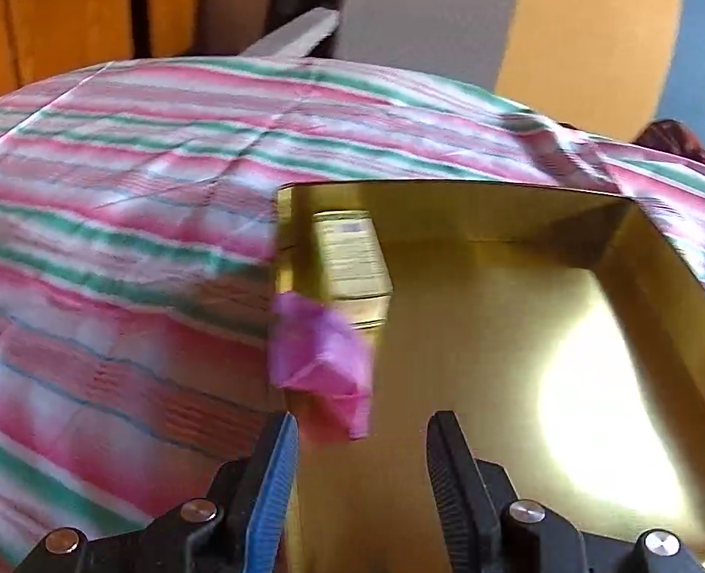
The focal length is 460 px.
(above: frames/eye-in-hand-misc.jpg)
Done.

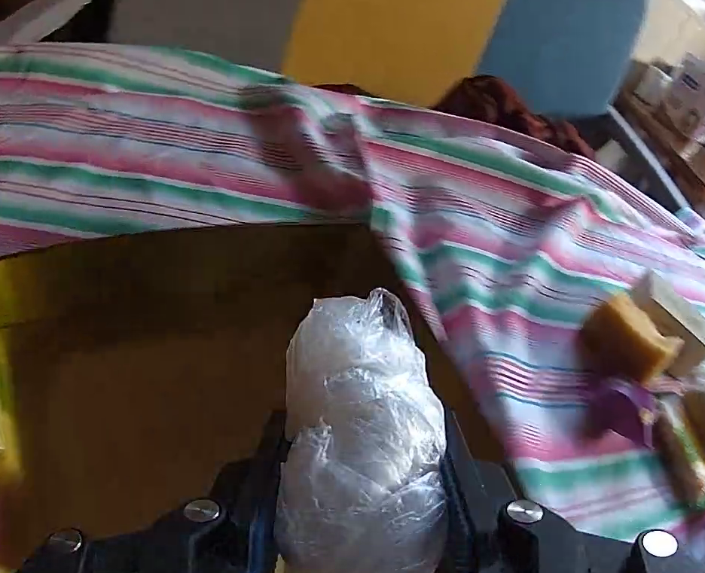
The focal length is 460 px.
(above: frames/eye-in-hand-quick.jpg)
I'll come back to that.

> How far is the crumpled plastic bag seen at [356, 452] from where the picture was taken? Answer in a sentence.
In this image, the depth of the crumpled plastic bag seen at [356, 452] is roughly 9.2 cm.
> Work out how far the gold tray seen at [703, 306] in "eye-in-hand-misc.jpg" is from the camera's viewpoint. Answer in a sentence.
The gold tray seen at [703, 306] in "eye-in-hand-misc.jpg" sits 24.9 cm from the camera.
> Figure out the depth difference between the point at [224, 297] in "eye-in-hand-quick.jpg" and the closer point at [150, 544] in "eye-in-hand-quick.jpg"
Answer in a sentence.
The point at [224, 297] in "eye-in-hand-quick.jpg" sits deeper in the scene than the point at [150, 544] in "eye-in-hand-quick.jpg", by 20.0 cm.
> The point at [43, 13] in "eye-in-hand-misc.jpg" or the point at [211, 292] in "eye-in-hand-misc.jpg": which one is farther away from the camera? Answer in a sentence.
Between the point at [43, 13] in "eye-in-hand-misc.jpg" and the point at [211, 292] in "eye-in-hand-misc.jpg", the more distant from the lens is the point at [43, 13] in "eye-in-hand-misc.jpg".
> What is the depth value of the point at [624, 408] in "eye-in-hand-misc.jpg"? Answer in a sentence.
As far as I can tell, the point at [624, 408] in "eye-in-hand-misc.jpg" is 24.4 cm from the camera.
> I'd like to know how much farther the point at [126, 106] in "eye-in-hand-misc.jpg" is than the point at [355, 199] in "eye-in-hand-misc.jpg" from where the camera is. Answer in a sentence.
The point at [126, 106] in "eye-in-hand-misc.jpg" sits deeper in the scene than the point at [355, 199] in "eye-in-hand-misc.jpg", by 17.6 cm.
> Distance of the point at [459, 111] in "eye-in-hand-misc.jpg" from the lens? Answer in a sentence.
The camera sees the point at [459, 111] in "eye-in-hand-misc.jpg" at a depth of 50.8 cm.
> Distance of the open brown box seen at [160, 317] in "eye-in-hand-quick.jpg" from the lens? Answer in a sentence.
From the lens, the open brown box seen at [160, 317] in "eye-in-hand-quick.jpg" is about 24.3 cm away.
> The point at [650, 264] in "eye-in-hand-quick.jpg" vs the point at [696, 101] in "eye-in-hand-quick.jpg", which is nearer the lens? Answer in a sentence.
Of the two, the point at [650, 264] in "eye-in-hand-quick.jpg" and the point at [696, 101] in "eye-in-hand-quick.jpg", the one nearest the camera is the point at [650, 264] in "eye-in-hand-quick.jpg".
